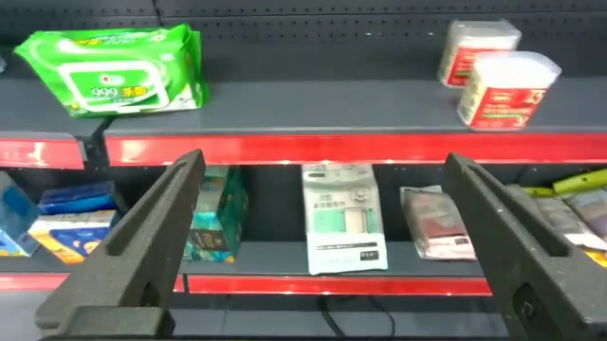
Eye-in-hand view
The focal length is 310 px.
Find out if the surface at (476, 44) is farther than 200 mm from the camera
Yes
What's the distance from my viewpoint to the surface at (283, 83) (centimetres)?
49.4 cm
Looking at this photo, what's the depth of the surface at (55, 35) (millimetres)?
374 mm
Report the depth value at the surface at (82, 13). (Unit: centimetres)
57.7 cm
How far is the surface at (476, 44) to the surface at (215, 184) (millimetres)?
490 mm
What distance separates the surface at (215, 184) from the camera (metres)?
0.608 m
